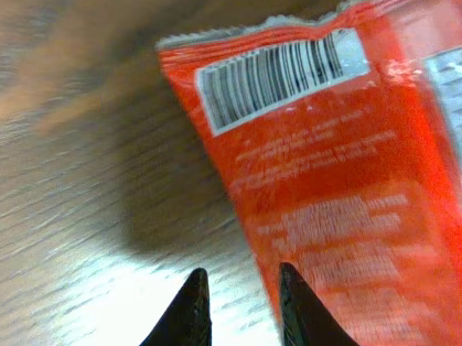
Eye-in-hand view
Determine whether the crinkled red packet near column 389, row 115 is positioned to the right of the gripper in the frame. Yes
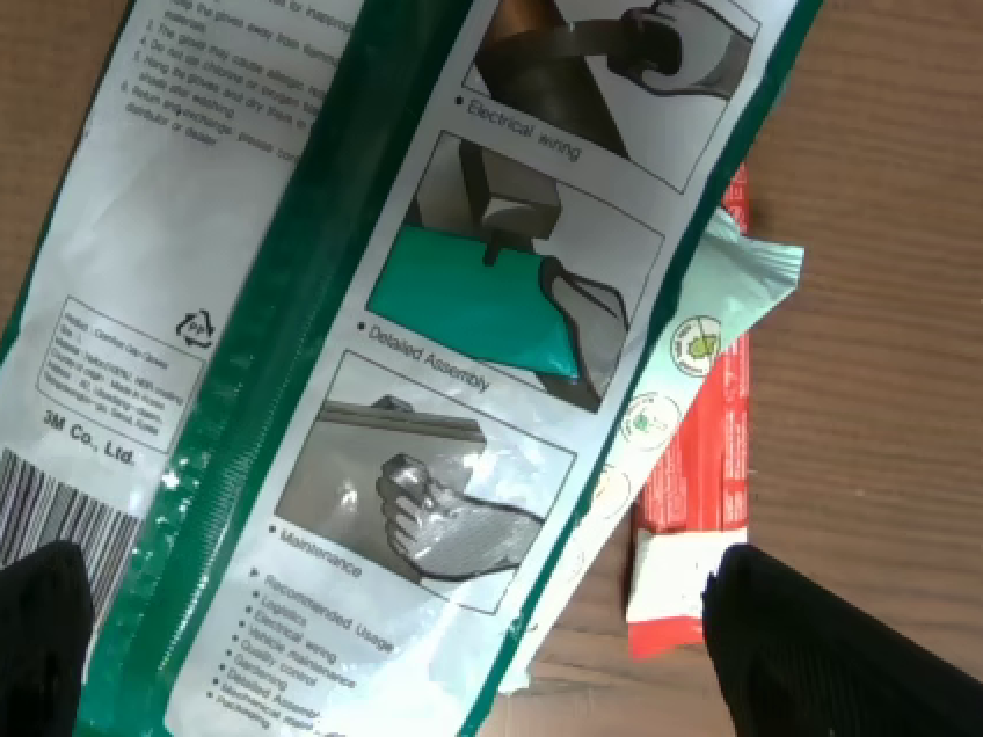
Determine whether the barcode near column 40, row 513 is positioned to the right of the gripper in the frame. No
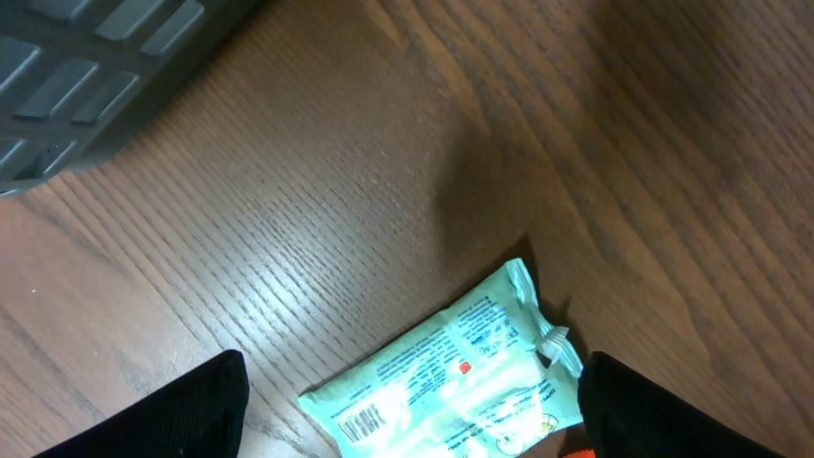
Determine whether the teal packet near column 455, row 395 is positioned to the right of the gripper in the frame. Yes
